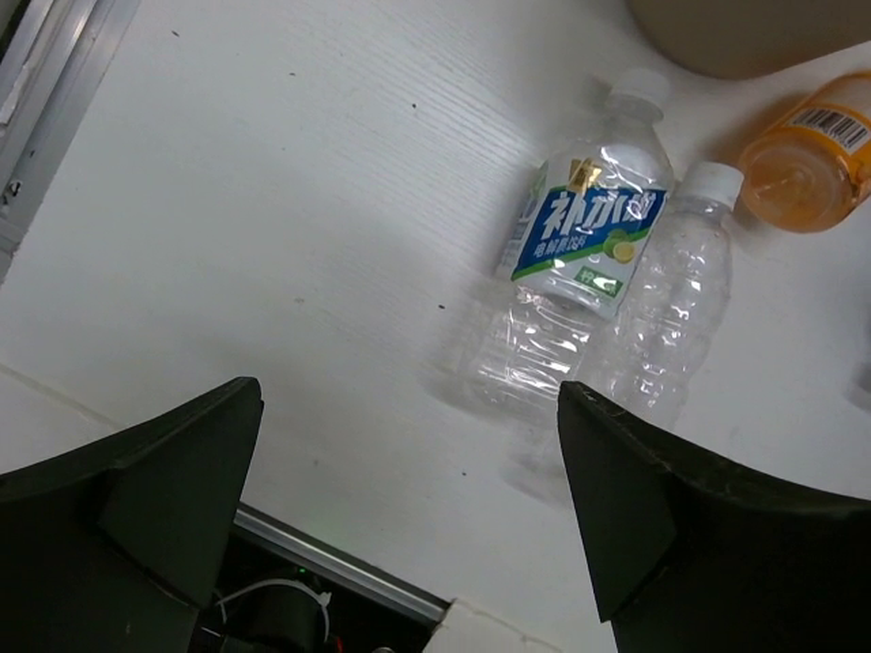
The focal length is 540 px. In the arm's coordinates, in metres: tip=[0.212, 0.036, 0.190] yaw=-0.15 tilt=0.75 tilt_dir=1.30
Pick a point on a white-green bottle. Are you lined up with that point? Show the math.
White-green bottle: pixel (585, 225)
Going straight down, the gripper lands at: (385, 316)
Offset right in the picture ≈ 0.097 m
Offset up in the picture ≈ 0.052 m
Picture right, in the arm's axes = (cos(yaw), sin(yaw)) = (cos(-0.15), sin(-0.15)) = (0.989, -0.149)
Picture up, in the arm's axes = (-sin(yaw), cos(yaw)) = (0.149, 0.989)
Move = offset right * picture right + offset up * picture up = 0.097 * (0.989, -0.149) + 0.052 * (0.149, 0.989) = (0.104, 0.037) m
Goal = tip + move = (0.212, 0.036) + (0.104, 0.037) = (0.316, 0.073) m
Length of the move = sqrt(0.104^2 + 0.037^2) = 0.110 m
Lined up (within 0.02 m)? 0.110 >= 0.02, so no
